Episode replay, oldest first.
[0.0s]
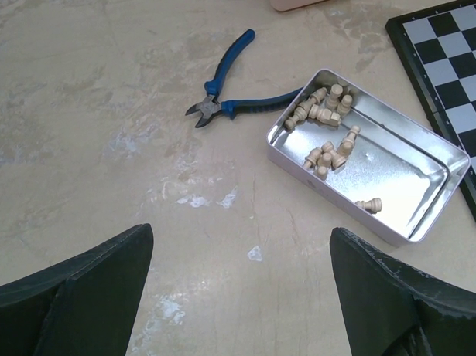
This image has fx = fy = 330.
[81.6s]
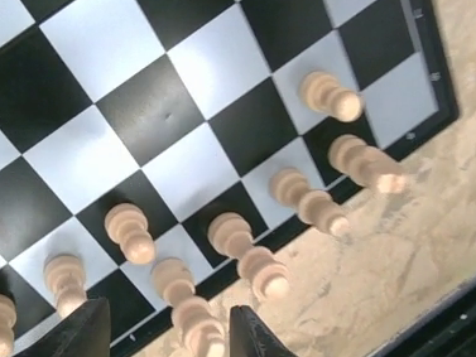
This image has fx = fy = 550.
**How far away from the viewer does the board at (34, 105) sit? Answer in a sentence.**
That's 186mm.

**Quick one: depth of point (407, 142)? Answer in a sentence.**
That's 266mm.

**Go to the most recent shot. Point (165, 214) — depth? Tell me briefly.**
Approximately 225mm.

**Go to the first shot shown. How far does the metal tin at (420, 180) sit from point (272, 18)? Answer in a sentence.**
It comes to 290mm.

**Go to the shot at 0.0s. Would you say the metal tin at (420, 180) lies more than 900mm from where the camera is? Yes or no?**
no

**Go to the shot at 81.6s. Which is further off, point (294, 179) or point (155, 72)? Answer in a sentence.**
It's point (294, 179).

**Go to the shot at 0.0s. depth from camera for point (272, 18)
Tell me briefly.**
Roughly 460mm from the viewpoint.

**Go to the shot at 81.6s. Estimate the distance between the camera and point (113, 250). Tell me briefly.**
221mm.

